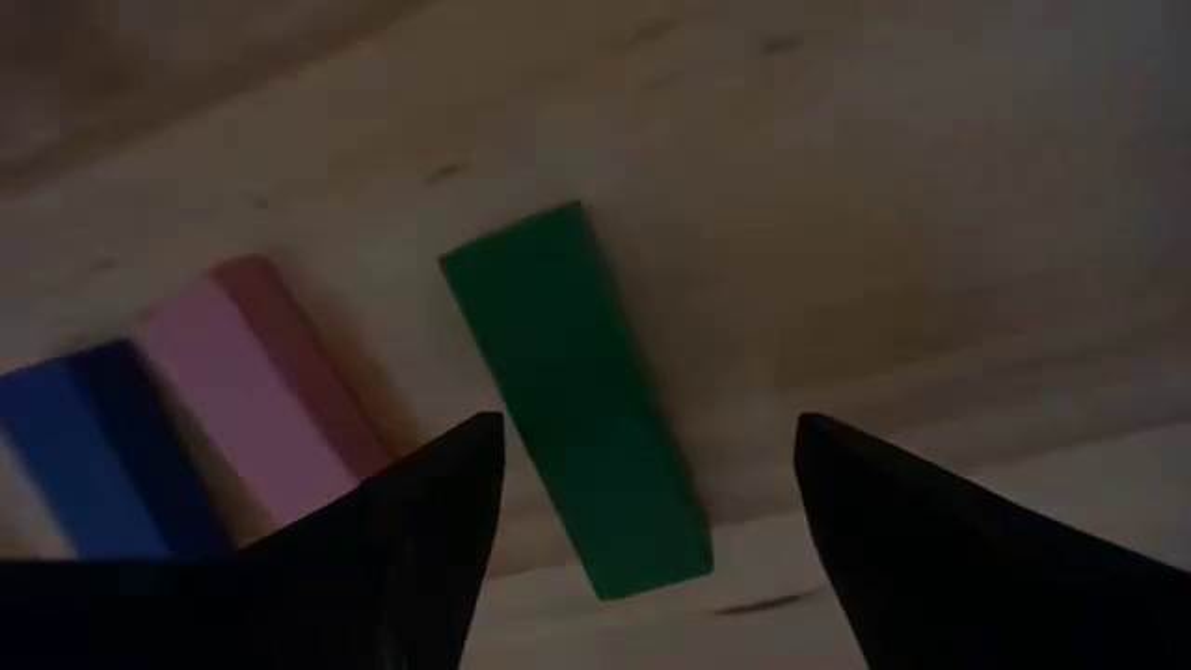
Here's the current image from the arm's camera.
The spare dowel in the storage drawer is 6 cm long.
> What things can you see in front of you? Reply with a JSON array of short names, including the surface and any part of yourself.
["green block", "pink block", "blue block", "wooden surface", "black gripper fingers"]
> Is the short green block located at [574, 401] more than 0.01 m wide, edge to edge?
Yes
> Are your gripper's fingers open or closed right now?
Open
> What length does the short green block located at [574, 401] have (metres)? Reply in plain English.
Physically, the short green block located at [574, 401] is about 0.077 m in length.
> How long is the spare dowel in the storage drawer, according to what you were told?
6 cm
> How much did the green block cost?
Can't tell from the photo
